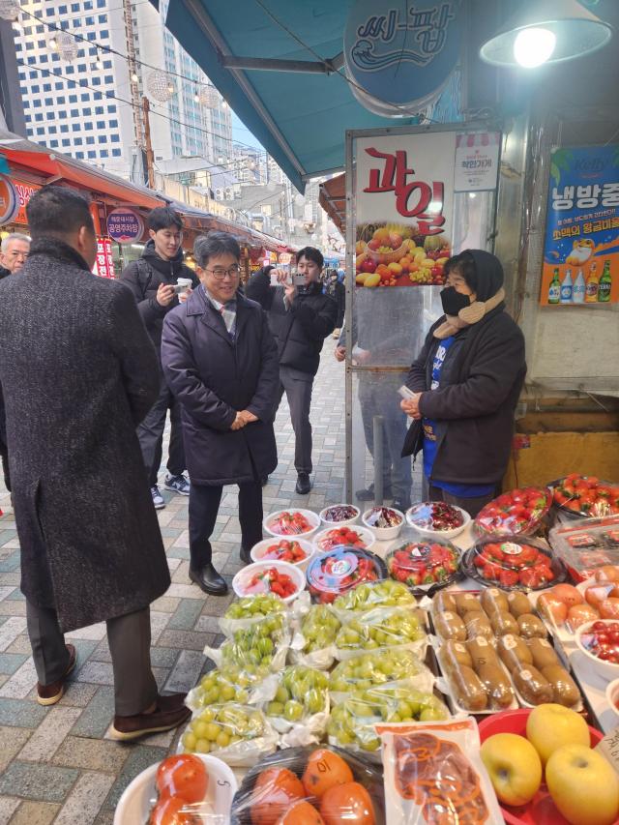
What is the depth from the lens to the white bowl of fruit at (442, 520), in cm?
231.6
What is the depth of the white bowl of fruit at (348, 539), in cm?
230.5
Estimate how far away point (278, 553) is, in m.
2.363
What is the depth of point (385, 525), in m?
2.401
